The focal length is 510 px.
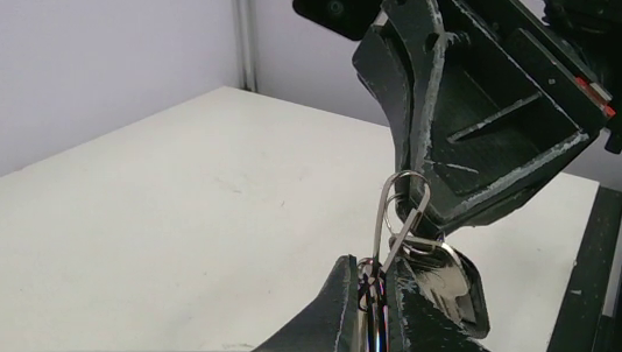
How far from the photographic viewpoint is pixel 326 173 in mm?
715

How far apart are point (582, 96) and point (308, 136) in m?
0.652

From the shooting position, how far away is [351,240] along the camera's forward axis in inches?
22.61

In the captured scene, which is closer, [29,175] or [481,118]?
[481,118]

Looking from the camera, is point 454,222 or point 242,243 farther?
point 242,243

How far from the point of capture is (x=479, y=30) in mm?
195

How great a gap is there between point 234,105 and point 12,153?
34.3 cm

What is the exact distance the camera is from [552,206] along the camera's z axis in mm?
621

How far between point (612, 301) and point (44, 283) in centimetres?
57.5

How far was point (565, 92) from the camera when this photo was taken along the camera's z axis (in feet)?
0.586

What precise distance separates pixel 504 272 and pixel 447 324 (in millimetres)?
469

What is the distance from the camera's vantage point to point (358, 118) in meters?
0.938

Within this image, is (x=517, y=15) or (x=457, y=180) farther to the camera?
(x=517, y=15)

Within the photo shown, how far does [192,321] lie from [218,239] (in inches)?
4.95

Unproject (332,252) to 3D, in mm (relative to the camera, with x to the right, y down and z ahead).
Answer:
(25, 84, 558)

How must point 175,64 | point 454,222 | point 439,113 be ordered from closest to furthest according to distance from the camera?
point 454,222
point 439,113
point 175,64

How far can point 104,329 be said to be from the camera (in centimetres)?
47.6

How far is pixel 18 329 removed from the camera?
48.2 cm

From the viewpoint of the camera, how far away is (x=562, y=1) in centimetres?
24.1

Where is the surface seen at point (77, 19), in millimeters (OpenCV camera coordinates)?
(-317, -214, 758)

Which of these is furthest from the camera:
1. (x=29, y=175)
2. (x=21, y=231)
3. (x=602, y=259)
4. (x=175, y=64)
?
(x=175, y=64)

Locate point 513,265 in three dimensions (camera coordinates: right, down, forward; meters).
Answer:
(0.221, 0.097, 0.524)

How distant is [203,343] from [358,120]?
50.5 centimetres
